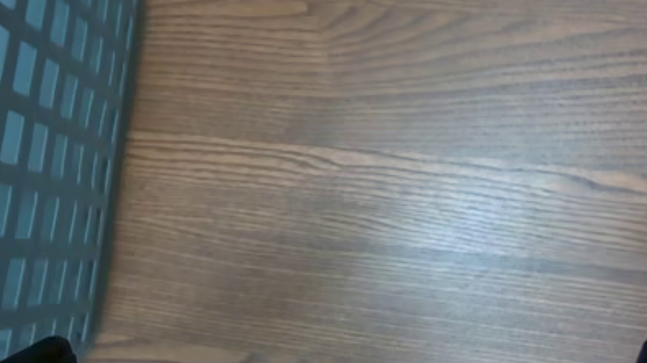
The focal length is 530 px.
In the actual world, the point at (351, 144) is how far from the point at (264, 0)? I'd say 14.5 centimetres.
Find the distance between the point at (264, 0) and the camera. I'd say 44.8 centimetres.
Report the depth value at the point at (549, 187). That's 39.9 centimetres.
Not the pixel distance, the real one: how far is the point at (528, 13) from the point at (549, 187)? Roughly 14.3 centimetres in a straight line.
Depth reading at the point at (488, 25)? It's 42.5 centimetres away.
How far off is the point at (528, 13) from whoever took this picture? 42.3 centimetres from the camera.
How far into the scene is the point at (405, 314), counting from the camera? It's 39.5 centimetres away.
Depth estimate for the point at (615, 228), please. About 38.9 centimetres from the camera.
